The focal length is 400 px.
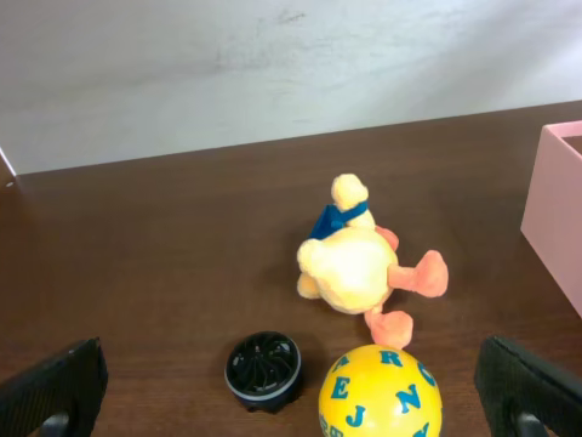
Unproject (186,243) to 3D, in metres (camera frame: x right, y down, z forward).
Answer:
(-0.115, 0.027, 0.435)

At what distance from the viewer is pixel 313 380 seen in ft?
0.895

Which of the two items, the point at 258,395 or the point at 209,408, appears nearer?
the point at 258,395

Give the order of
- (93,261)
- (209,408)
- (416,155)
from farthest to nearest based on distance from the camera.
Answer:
(416,155), (93,261), (209,408)

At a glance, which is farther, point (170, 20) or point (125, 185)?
point (125, 185)

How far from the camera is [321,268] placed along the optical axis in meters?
0.288

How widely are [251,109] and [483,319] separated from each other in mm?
444

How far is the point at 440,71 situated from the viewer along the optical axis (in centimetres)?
55.6

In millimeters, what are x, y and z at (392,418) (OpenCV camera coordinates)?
(52, 102, 199)

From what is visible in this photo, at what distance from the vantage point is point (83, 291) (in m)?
0.394

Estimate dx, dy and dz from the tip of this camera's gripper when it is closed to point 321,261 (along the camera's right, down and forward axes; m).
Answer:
(0.023, -0.002, 0.194)

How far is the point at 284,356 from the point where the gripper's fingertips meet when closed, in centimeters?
18.0

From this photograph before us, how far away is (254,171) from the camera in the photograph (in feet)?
1.799

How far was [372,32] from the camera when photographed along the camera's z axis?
1.749ft

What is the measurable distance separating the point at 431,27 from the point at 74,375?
0.578 meters

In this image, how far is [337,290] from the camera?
286 mm

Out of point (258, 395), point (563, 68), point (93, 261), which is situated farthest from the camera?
point (563, 68)

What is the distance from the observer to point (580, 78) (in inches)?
21.68

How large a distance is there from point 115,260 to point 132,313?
96 mm

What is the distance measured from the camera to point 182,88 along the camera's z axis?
59.1 cm

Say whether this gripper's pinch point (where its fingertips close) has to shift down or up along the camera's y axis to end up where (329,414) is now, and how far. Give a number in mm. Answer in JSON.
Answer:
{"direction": "down", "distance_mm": 71}

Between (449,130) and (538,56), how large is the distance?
0.155m

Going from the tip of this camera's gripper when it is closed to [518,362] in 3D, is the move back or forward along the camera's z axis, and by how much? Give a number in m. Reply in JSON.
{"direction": "back", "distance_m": 0.017}

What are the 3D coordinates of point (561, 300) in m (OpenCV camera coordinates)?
(0.205, 0.062, 0.293)

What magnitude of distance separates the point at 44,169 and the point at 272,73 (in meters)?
0.435

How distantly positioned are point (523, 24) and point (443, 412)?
20.23 inches
